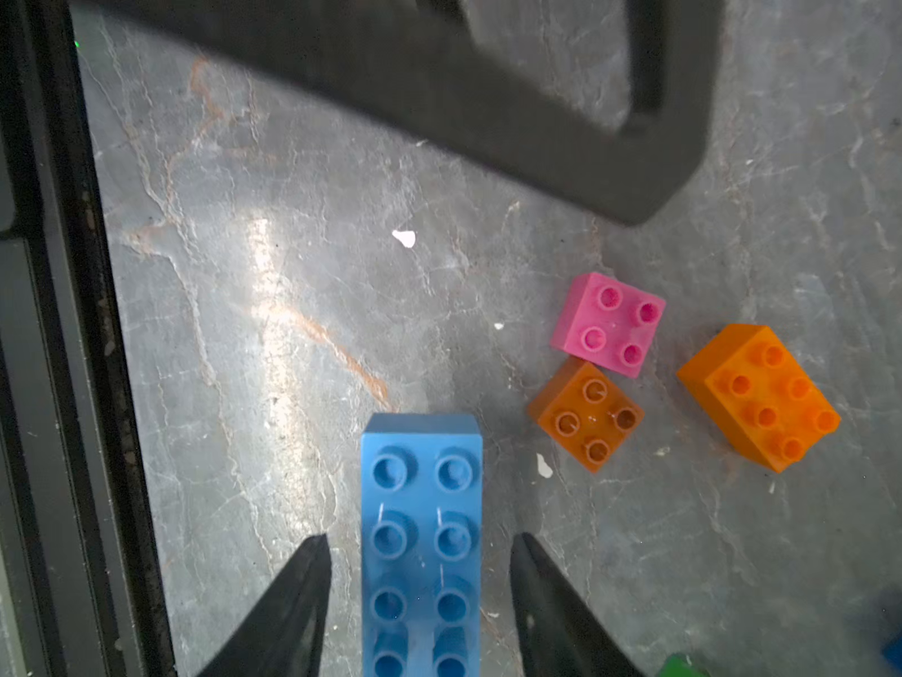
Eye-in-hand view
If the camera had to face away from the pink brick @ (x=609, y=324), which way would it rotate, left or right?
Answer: left
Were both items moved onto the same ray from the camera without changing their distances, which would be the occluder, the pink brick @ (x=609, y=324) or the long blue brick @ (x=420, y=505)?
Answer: the long blue brick
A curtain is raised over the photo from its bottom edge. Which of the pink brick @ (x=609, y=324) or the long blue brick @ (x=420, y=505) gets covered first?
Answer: the long blue brick
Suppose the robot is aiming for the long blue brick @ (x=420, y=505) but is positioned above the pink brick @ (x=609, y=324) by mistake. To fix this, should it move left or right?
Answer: left
